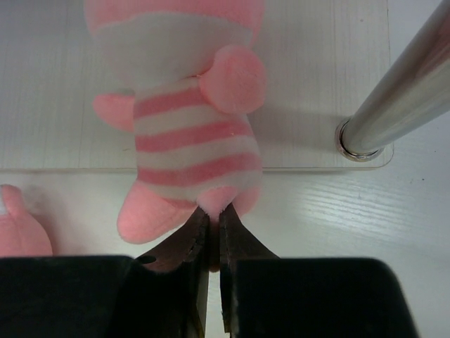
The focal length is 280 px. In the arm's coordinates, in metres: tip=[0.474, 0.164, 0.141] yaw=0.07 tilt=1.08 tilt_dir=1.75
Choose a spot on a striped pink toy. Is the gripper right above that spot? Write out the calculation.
Striped pink toy: at (181, 53)
Spot straight below the gripper: (246, 214)
Error right in the image ≈ -0.008 m
Error up in the image ≈ 0.071 m
Image right, in the arm's axes = (cos(yaw), sin(yaw)) = (cos(0.07), sin(0.07)) = (0.998, 0.070)
Image up, in the arm's axes = (-sin(yaw), cos(yaw)) = (-0.070, 0.998)
Move = error right * image right + error up * image up = -0.008 * (0.998, 0.070) + 0.071 * (-0.070, 0.998) = (-0.013, 0.070) m
New position = tip + move = (0.474, 0.164) + (-0.013, 0.070) = (0.461, 0.234) m
Distance to move = sqrt((-0.013)^2 + 0.070^2) = 0.071 m
Lined up (within 0.02 m)? 0.071 >= 0.02, so no
